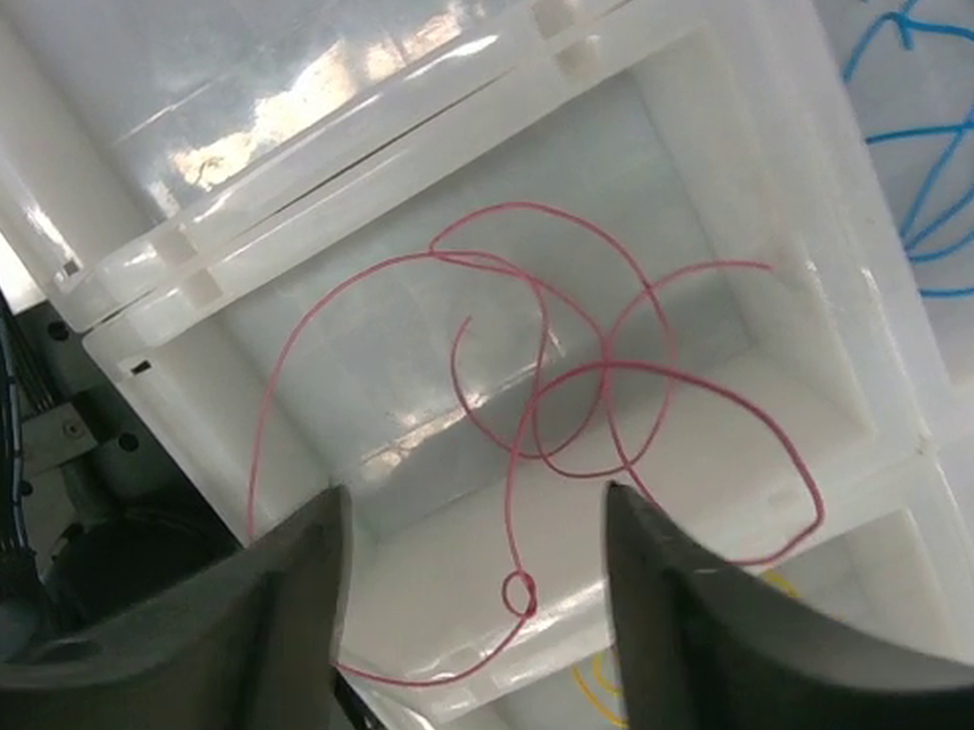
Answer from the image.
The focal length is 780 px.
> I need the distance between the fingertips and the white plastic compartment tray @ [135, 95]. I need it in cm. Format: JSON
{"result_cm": 16.4}
